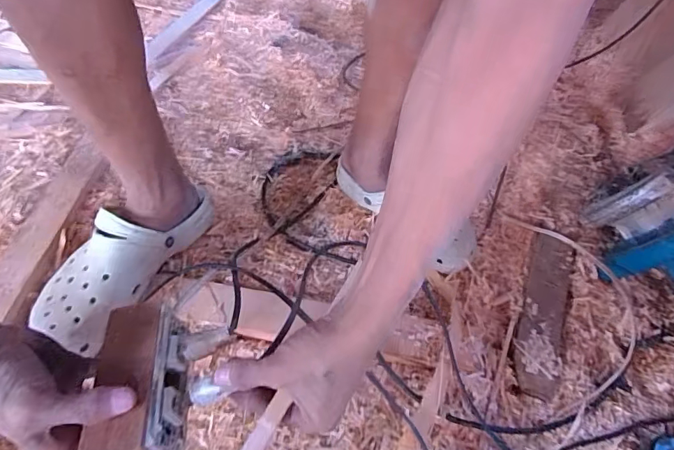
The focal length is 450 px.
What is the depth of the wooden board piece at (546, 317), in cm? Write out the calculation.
Edge pixels: (551, 237), (533, 397)
Actual size ≈ 22.5 cm
Apparent size = √((551 − 533)² + (397 − 237)²) = 161 px
Distance from the camera = focal length × actual size ÷ apparent size = 450 × 22.5 ÷ 161 = 62.9 cm
